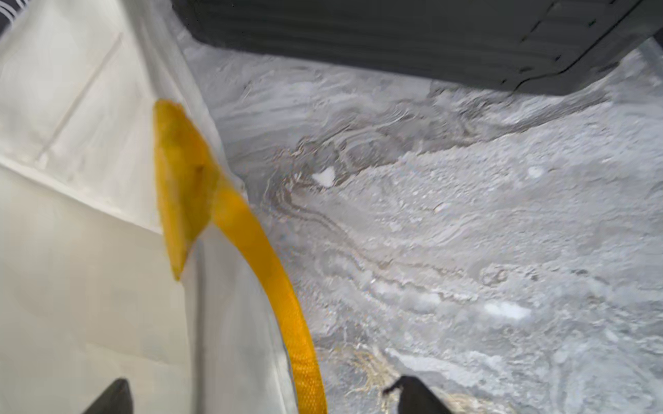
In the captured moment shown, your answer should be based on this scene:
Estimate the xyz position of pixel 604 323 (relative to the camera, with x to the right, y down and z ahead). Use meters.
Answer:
(0.206, 0.084, 0.312)

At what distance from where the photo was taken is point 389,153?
13.55 inches

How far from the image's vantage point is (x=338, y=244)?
0.324m

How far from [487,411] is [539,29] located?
0.264 m

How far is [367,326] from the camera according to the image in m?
0.309

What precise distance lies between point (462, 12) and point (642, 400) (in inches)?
11.57

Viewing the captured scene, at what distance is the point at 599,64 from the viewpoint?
0.288 metres

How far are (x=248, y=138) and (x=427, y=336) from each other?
238 mm

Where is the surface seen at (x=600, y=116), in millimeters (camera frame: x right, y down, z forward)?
(233, -75, 356)

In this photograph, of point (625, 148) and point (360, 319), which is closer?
point (360, 319)

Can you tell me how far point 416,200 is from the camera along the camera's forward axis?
1.095 ft

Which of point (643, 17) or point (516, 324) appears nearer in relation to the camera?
point (643, 17)

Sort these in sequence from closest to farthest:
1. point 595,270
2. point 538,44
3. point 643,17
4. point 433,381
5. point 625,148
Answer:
point 643,17
point 538,44
point 433,381
point 595,270
point 625,148

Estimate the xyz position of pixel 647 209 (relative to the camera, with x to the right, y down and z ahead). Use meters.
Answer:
(0.253, 0.002, 0.336)

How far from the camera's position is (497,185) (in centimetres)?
33.9

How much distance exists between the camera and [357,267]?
0.320 metres

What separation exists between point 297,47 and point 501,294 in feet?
0.875

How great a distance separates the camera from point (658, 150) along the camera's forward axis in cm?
34.9

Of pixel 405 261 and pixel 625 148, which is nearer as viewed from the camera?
pixel 405 261

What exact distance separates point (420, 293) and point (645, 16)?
0.724ft

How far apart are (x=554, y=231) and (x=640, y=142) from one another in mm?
108

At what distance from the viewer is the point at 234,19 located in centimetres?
29.7

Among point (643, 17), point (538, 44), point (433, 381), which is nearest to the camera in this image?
point (643, 17)
